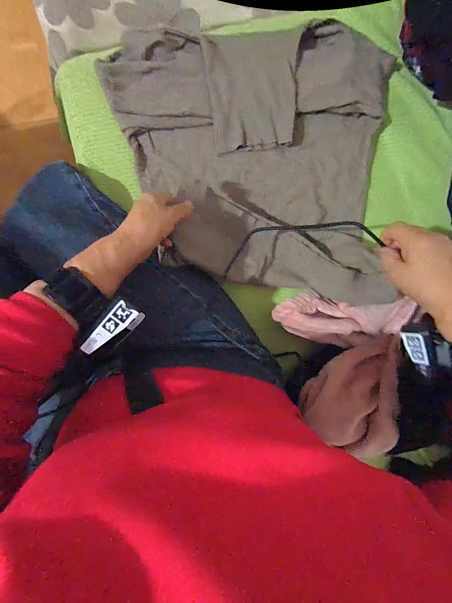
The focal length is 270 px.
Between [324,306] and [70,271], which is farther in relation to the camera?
[324,306]

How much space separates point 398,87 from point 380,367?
18.24 inches

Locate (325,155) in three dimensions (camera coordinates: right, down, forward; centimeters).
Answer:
(16.9, -24.8, 45.2)

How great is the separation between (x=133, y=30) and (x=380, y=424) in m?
0.728

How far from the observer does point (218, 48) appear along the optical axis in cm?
41.5

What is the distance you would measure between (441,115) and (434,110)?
0.045 feet

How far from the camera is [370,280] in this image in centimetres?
40.1

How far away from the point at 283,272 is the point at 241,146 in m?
0.219

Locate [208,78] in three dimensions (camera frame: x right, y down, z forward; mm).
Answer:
(-28, -352, 420)

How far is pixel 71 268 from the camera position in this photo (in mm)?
264

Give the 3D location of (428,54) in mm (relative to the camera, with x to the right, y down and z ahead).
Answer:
(342, -416, 448)

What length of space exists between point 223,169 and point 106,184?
196mm

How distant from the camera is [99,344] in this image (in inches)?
10.49

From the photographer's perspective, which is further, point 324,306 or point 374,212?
point 374,212

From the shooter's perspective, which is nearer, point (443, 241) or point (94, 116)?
point (443, 241)

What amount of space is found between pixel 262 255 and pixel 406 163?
304mm

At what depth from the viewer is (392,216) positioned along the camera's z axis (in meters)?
0.462

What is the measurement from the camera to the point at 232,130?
1.425 feet

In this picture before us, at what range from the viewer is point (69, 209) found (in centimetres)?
37.6

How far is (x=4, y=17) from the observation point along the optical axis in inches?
30.93

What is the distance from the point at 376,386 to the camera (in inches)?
15.08
